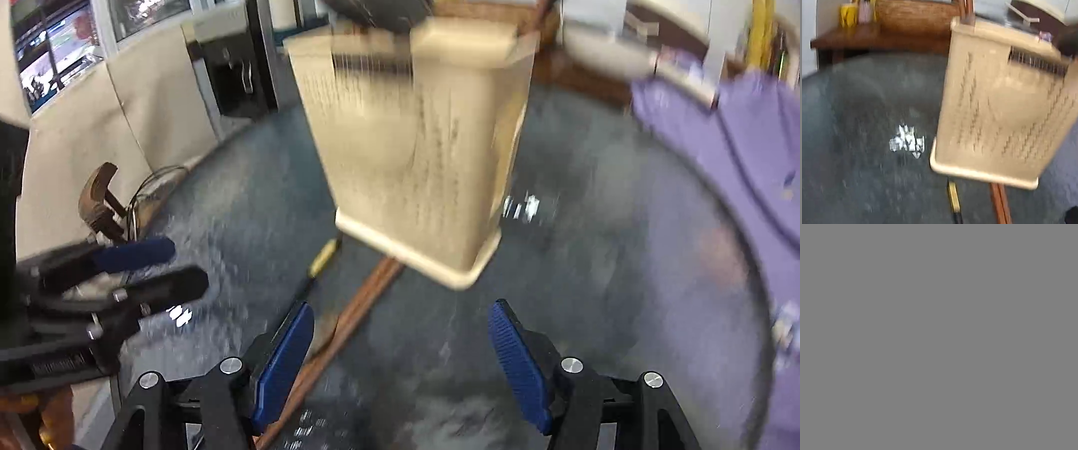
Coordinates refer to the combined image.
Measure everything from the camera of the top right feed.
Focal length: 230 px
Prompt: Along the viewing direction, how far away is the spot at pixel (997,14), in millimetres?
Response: 1175 millimetres

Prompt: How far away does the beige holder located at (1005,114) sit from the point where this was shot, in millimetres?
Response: 205 millimetres

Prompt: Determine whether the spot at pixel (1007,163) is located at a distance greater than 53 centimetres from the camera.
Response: nope

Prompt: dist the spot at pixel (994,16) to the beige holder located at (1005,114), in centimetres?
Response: 84.1 centimetres

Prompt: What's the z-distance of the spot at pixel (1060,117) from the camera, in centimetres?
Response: 19.8 centimetres

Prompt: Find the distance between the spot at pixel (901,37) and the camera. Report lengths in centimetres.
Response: 80.4 centimetres

